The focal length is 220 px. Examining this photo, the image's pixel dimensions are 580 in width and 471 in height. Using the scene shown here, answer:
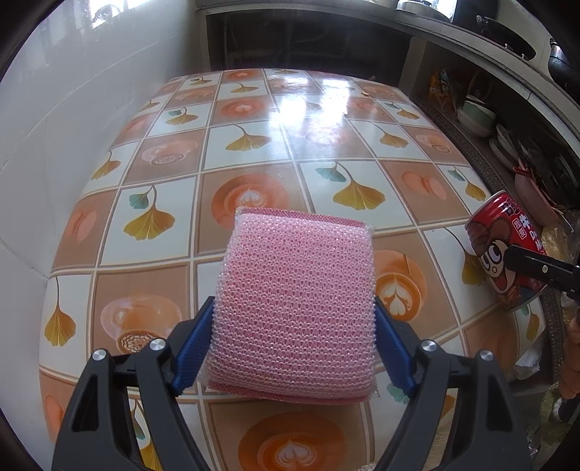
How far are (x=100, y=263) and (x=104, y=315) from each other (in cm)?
5.1

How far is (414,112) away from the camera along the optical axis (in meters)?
0.33

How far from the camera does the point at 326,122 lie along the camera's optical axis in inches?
10.73

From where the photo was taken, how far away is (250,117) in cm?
27.1

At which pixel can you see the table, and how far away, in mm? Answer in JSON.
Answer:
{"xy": [253, 152], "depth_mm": 228}

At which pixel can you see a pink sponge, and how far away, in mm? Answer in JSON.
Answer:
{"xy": [295, 308], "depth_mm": 100}

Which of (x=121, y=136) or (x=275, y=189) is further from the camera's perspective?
(x=121, y=136)

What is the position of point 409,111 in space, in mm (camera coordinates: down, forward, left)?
(-260, 333, -232)

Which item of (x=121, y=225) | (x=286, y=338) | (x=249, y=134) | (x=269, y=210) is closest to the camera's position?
(x=286, y=338)

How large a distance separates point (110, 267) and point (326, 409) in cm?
19.8

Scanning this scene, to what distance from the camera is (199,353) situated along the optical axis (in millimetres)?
81

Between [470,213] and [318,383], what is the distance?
25.4cm

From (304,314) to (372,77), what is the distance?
141.0cm

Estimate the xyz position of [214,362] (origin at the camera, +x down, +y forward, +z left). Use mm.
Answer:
(54, 90, 35)

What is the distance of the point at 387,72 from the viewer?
0.91m

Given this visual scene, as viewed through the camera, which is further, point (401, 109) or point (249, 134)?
point (401, 109)

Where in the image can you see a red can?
(494, 230)

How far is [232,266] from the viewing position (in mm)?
111

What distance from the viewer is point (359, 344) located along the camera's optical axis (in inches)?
3.63

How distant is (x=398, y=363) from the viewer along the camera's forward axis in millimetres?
70
